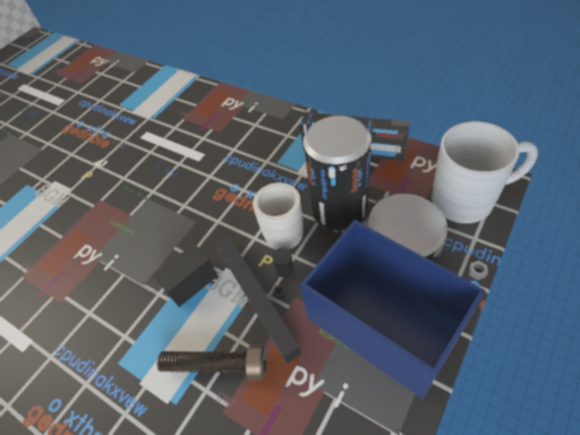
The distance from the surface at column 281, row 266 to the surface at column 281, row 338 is 76 mm.
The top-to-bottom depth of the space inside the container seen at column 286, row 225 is 56 mm.
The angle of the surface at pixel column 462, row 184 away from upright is 1 deg.
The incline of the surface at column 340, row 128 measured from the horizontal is 0 deg.
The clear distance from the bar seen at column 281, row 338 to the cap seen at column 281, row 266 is 24 mm.
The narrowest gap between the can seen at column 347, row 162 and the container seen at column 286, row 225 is 15 mm.
